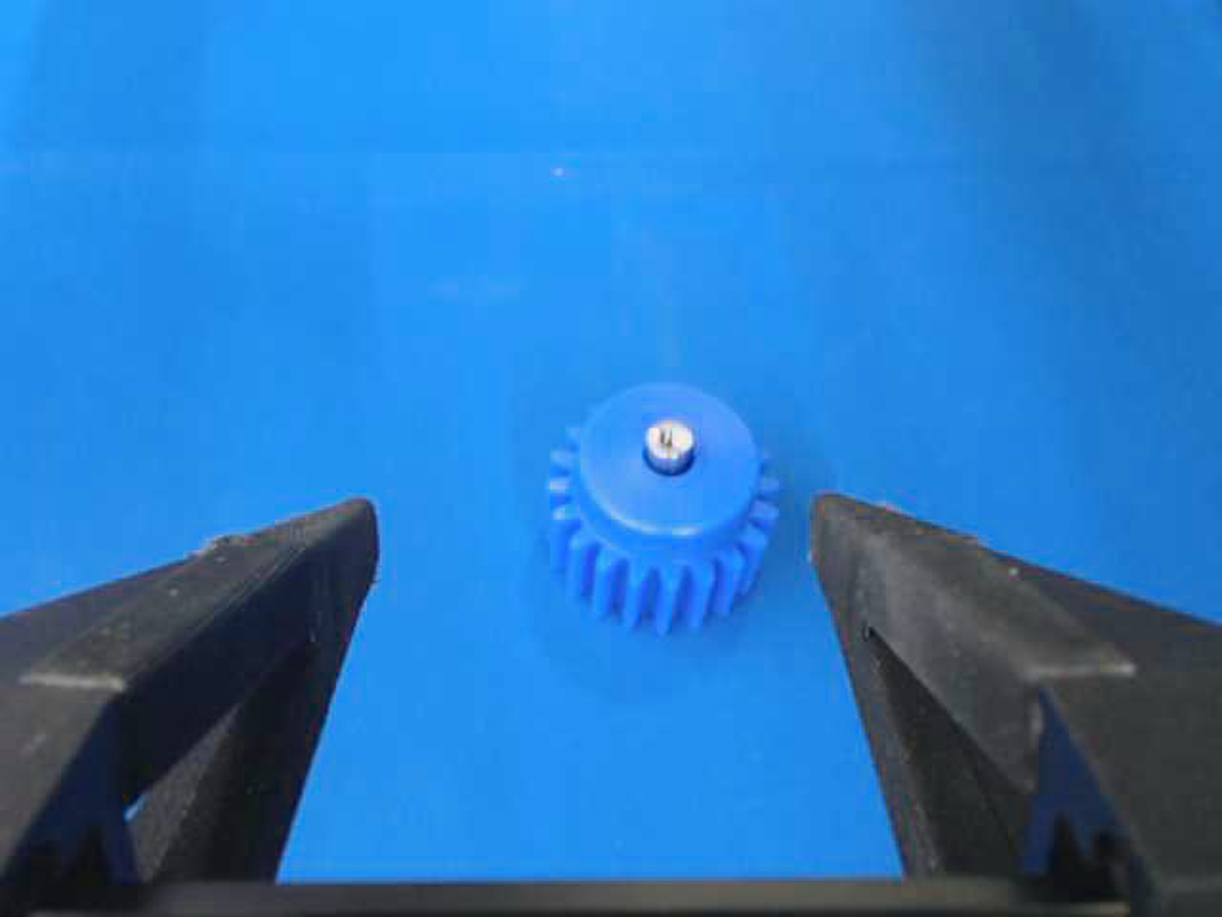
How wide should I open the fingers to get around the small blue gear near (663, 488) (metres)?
0.062
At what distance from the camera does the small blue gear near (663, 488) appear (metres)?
0.325
